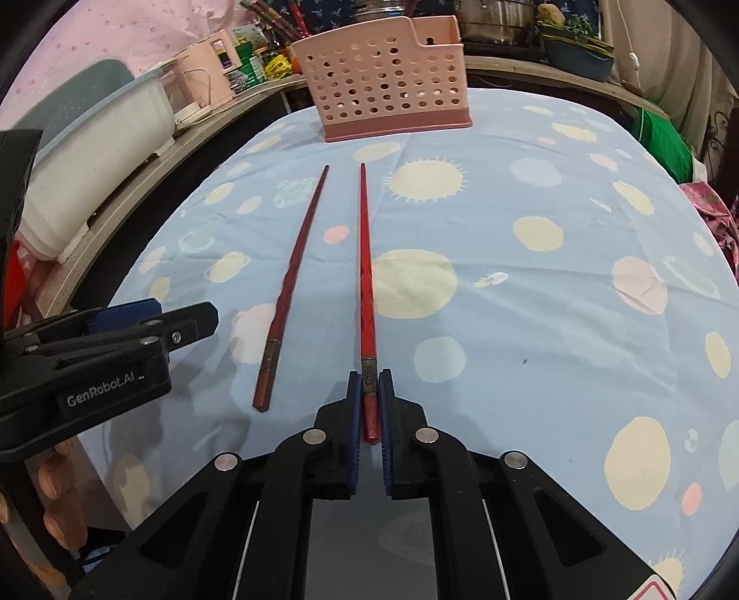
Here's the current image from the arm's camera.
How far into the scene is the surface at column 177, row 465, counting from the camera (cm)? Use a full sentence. The surface at column 177, row 465 is at a depth of 12 cm.
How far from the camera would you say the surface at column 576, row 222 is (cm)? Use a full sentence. Looking through the camera, the surface at column 576, row 222 is about 16 cm away.
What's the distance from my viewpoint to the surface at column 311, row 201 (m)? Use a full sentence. From the viewpoint of this photo, the surface at column 311, row 201 is 0.24 m away.
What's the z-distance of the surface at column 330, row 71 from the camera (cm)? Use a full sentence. The z-distance from the camera to the surface at column 330, row 71 is 24 cm.
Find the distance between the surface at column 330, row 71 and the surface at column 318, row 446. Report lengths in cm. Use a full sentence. As the crow flies, the surface at column 330, row 71 to the surface at column 318, row 446 is 35 cm.
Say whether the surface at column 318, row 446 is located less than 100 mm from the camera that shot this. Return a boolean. true
